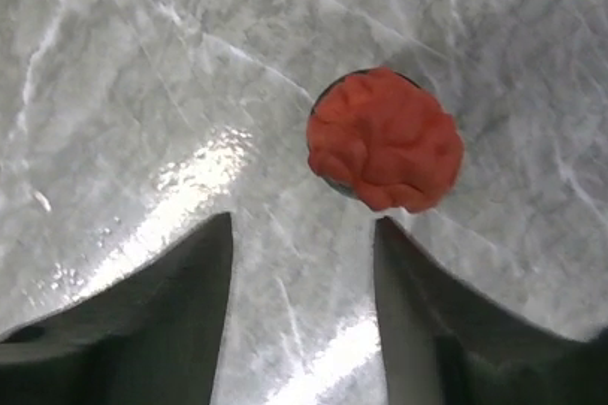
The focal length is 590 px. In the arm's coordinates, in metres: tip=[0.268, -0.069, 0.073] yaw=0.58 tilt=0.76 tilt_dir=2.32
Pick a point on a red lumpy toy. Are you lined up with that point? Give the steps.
Red lumpy toy: at (384, 141)
Spot straight below the gripper: (338, 185)
Gap right in the image ≈ 0.020 m
Gap up in the image ≈ 0.022 m
Image right, in the arm's axes = (cos(yaw), sin(yaw)) = (cos(0.58), sin(0.58)) = (0.836, 0.548)
Image up, in the arm's axes = (-sin(yaw), cos(yaw)) = (-0.548, 0.836)
Move = gap right * image right + gap up * image up = 0.020 * (0.836, 0.548) + 0.022 * (-0.548, 0.836) = (0.005, 0.029) m
Goal = tip + move = (0.268, -0.069) + (0.005, 0.029) = (0.273, -0.040) m
Length of the move = sqrt(0.005^2 + 0.029^2) = 0.029 m
Lined up (within 0.02 m)? 0.029 >= 0.02, so no
